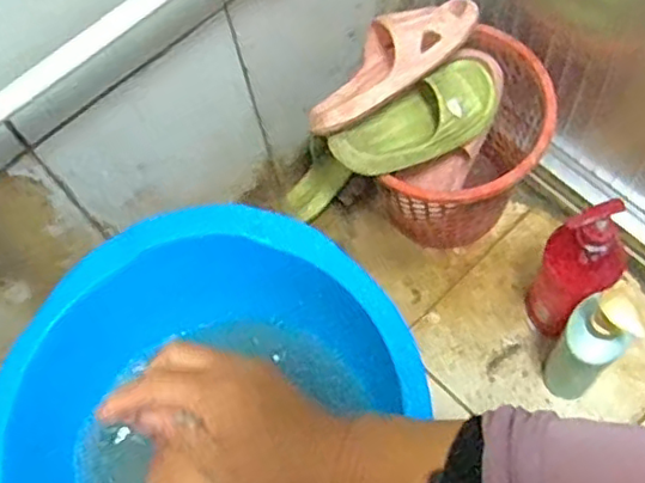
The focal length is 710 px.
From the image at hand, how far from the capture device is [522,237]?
3.355ft

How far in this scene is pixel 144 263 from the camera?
2.064 feet

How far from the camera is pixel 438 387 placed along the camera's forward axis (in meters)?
0.942

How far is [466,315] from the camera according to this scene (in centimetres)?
98.5

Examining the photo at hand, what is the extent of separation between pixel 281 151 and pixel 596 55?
444 mm

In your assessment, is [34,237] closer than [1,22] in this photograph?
No

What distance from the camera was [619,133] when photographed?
905mm

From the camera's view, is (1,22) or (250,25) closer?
(1,22)

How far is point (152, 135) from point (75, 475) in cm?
39.3

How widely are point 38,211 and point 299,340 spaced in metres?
0.328

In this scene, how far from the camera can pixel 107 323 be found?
63.8 centimetres

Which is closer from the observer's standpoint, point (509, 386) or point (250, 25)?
point (250, 25)

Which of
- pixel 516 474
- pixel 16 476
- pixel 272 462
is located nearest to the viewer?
pixel 516 474

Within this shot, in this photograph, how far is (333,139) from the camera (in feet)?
2.649

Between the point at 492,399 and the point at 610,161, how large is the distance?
13.97 inches

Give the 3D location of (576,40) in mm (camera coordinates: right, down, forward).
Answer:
(312, -248, 863)

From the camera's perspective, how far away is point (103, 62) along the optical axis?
0.710 m

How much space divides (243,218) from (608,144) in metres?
0.564

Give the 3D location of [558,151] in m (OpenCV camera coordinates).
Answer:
(0.327, -0.125, 0.972)

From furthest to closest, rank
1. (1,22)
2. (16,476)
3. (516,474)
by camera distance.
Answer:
(1,22)
(16,476)
(516,474)

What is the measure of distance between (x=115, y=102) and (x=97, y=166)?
0.079 meters

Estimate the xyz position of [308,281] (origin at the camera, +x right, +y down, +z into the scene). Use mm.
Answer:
(-13, 37, 654)

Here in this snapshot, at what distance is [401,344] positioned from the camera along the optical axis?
1.757ft
